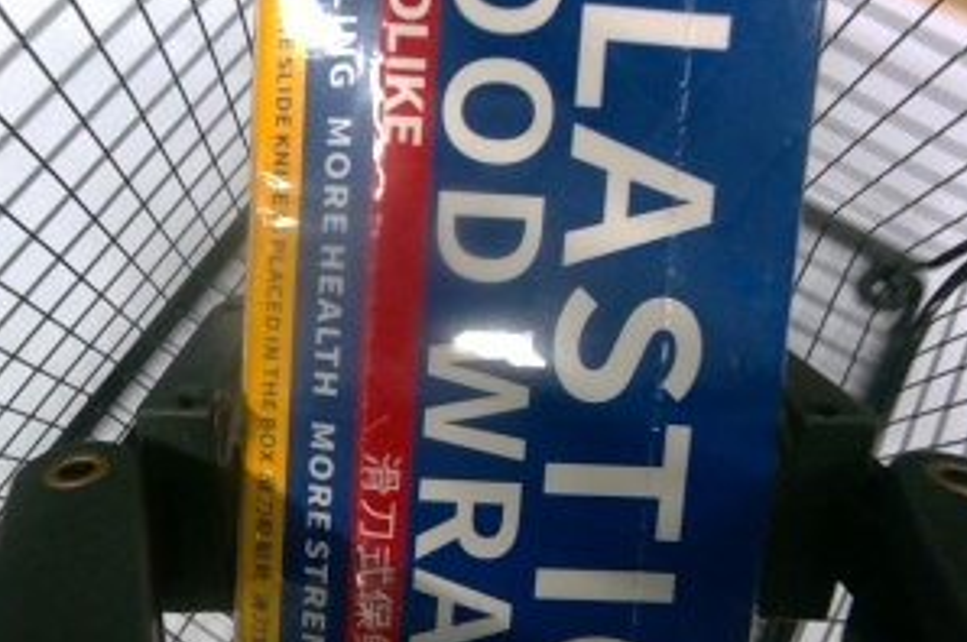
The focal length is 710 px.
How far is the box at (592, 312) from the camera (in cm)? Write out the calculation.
True size ≈ 4.8 cm
Edge pixels: (248, 304), (786, 317)
Size in pixels = √((786 - 248)² + (317 - 304)²) = 538 px
Depth = focal length × true size / size in pixels = 710 × 4.8 / 538 = 6.3 cm
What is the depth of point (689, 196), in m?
0.06
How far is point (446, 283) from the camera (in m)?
0.06
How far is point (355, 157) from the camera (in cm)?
6.1
